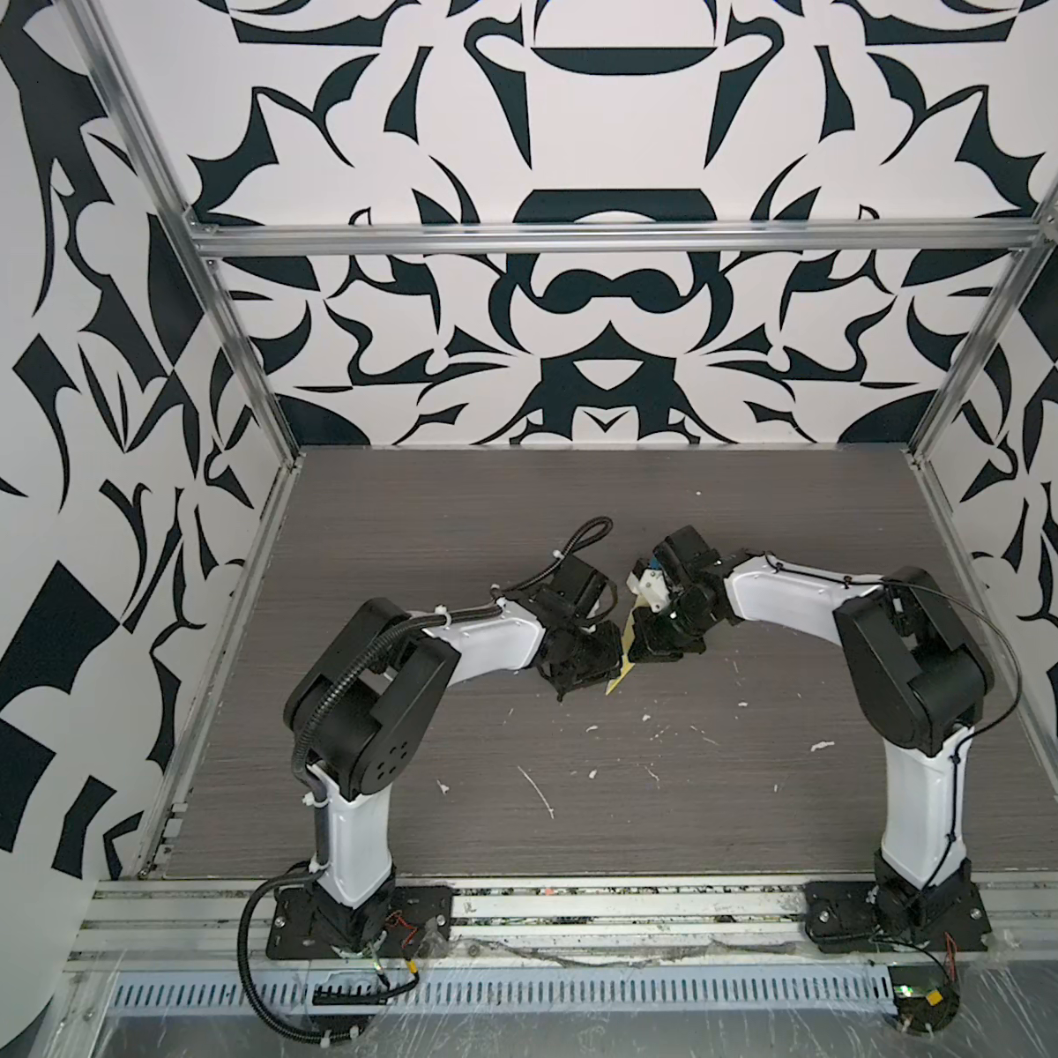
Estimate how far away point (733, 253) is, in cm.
100.9
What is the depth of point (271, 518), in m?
1.21
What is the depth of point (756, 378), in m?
1.19
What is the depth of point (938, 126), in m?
0.87
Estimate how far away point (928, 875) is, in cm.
63.1
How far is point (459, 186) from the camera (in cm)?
91.8
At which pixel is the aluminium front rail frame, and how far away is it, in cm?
(128, 923), 76.7 cm
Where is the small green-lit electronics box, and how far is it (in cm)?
(922, 993), 72.4 cm
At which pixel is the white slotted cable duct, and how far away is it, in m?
(212, 989), 0.716 m
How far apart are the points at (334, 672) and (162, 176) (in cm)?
75.9
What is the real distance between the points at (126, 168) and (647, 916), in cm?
112.1
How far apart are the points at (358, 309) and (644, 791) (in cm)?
83.3
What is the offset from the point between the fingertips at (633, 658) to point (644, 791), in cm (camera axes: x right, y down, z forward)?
0.5, 14.6, -11.6
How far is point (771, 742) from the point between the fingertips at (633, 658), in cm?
21.7
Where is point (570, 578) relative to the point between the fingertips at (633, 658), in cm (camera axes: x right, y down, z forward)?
-8.9, -13.2, -17.9
